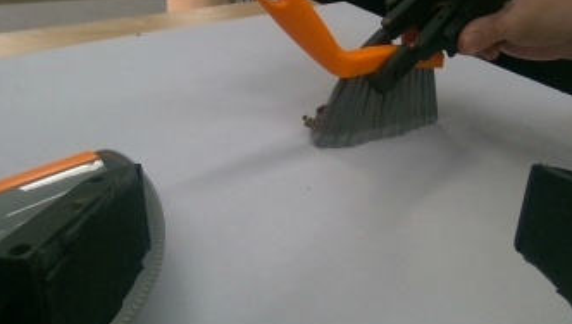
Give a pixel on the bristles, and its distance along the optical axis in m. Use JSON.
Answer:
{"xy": [376, 111], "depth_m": 0.321}

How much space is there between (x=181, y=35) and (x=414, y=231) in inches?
13.64

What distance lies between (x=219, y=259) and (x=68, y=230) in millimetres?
149

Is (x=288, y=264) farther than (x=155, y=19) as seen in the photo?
No

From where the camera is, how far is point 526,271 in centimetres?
23.4

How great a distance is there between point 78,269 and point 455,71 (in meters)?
0.529

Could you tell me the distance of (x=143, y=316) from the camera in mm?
175

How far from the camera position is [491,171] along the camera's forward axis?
1.051 feet

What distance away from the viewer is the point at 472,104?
0.423 m

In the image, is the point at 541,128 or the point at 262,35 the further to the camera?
the point at 262,35

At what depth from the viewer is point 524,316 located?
0.681ft

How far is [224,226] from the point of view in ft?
0.741

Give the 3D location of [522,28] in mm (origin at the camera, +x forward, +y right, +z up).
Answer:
(284, 182, 103)

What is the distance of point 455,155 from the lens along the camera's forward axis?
1.086 ft

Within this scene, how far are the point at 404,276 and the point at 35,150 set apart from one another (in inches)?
9.85

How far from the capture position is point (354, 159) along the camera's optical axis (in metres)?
0.301

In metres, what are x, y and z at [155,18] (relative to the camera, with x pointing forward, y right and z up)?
(0.507, -0.174, 0.193)

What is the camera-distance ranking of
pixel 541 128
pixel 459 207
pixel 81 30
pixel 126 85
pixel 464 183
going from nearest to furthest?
1. pixel 459 207
2. pixel 464 183
3. pixel 126 85
4. pixel 541 128
5. pixel 81 30
